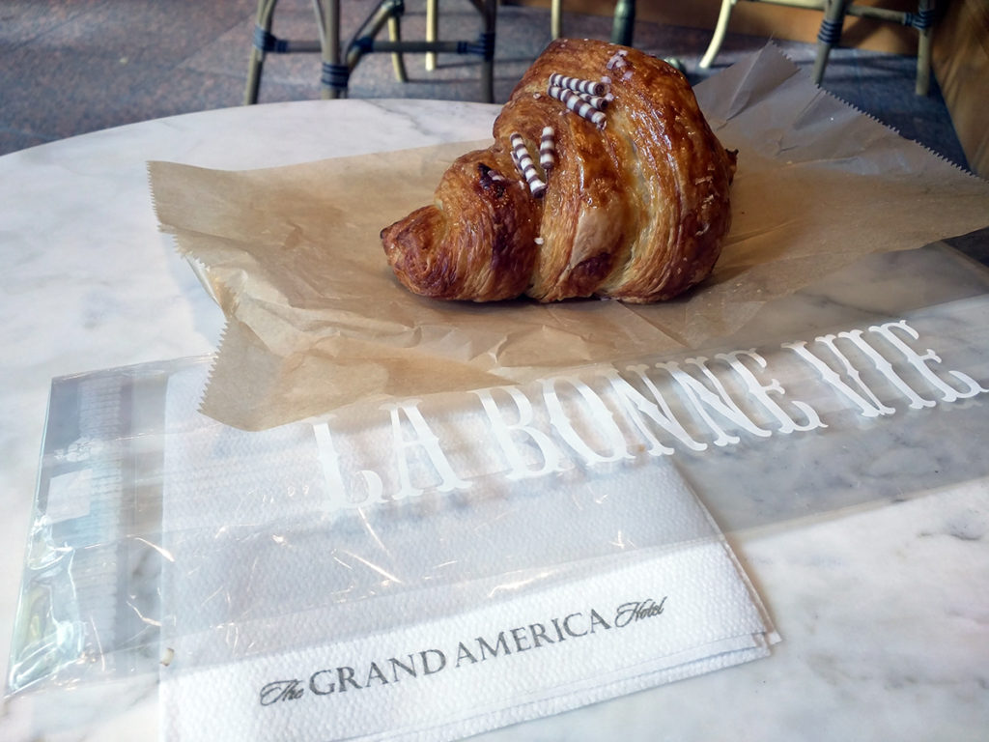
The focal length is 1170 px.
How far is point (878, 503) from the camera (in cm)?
36.1
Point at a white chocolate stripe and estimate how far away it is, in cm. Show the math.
Pixel: (526, 165)
Edge pixels: (511, 134), (540, 195)
Size in pixels = sqrt((540 - 511)^2 + (195 - 134)^2) = 68 px
True size: about 2.4 cm
Distance from the camera = focal length * true size / size in pixels = 1170 * 2.4 / 68 = 41.3 cm
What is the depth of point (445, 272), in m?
0.417
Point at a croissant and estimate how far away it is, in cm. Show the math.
Pixel: (577, 190)
Edge pixels: (396, 271), (710, 130)
Size in pixels = sqrt((710 - 396)^2 + (271 - 130)^2) = 344 px
True size: about 12.4 cm
Distance from the camera = focal length * true size / size in pixels = 1170 * 12.4 / 344 = 42.2 cm
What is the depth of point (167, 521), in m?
0.340
